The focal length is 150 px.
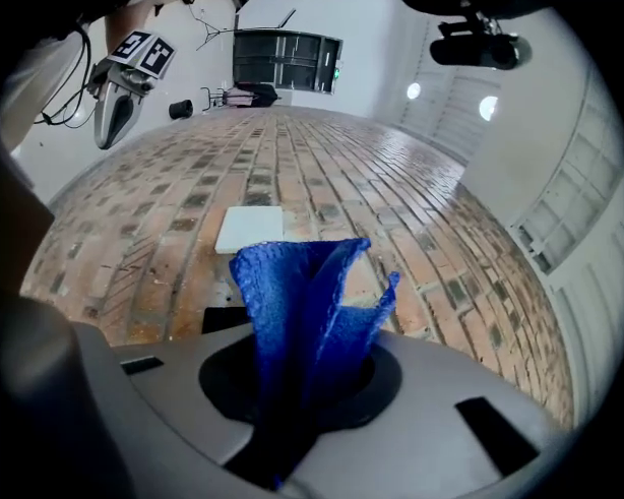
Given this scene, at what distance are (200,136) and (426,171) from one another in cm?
110.6

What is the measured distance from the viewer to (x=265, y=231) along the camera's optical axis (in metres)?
0.203

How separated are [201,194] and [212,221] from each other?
9.6cm

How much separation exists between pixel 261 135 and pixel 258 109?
1.824 m

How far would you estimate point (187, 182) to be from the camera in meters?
0.275

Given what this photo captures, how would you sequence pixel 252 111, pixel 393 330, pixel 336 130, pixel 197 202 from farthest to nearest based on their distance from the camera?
pixel 252 111 > pixel 336 130 > pixel 197 202 > pixel 393 330

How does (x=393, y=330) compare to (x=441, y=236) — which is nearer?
(x=393, y=330)

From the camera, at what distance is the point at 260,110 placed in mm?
1460

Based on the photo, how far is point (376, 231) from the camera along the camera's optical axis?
25.0 centimetres

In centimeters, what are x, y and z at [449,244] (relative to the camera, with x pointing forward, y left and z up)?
(26.3, -29.3, 0.8)

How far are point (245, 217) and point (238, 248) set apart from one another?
0.058 m

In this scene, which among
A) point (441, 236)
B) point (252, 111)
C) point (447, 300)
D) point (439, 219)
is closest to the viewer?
point (447, 300)

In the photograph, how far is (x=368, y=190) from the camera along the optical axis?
34.0cm

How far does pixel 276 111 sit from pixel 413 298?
7.280ft

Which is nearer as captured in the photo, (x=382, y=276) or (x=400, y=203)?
(x=382, y=276)

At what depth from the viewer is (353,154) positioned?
512 mm

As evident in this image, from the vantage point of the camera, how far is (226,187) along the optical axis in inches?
10.82

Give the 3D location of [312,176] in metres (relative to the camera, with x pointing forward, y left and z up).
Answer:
(0.345, -0.001, 0.175)

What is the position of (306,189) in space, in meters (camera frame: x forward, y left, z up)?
(0.303, 0.011, 0.124)

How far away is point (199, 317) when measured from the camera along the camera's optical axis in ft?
0.422

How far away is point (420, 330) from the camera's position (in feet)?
0.499

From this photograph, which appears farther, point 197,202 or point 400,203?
point 400,203

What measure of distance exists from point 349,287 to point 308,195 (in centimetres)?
19.4
